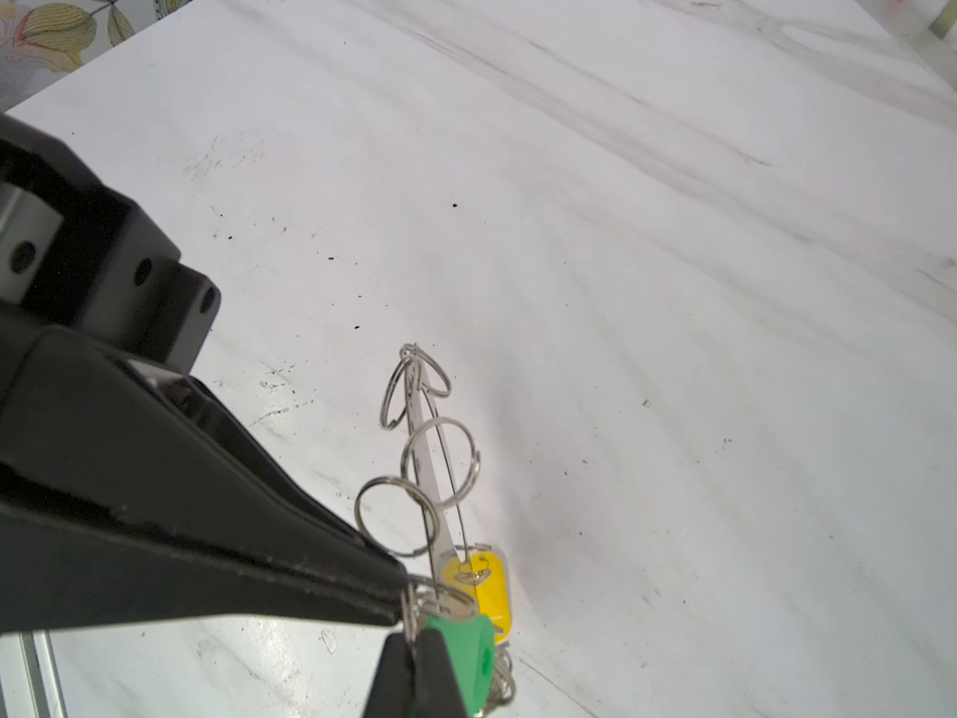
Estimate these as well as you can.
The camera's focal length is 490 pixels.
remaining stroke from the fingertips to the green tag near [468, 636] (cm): 1.6
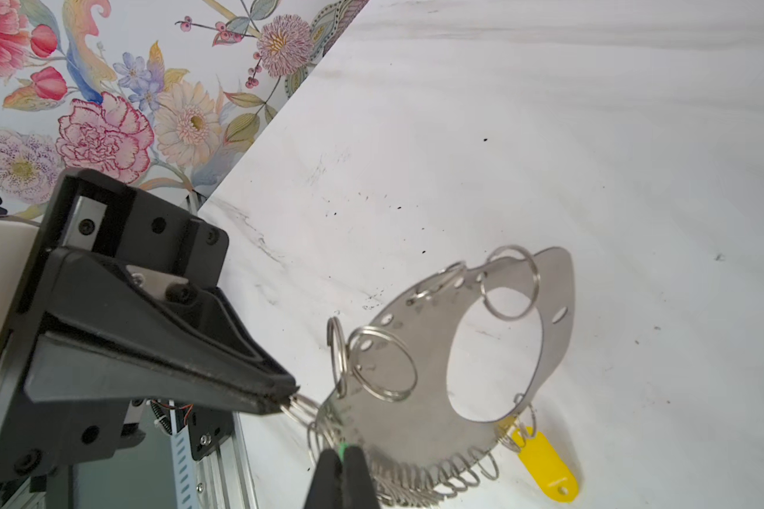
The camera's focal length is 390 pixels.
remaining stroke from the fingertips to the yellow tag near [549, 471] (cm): 10.1
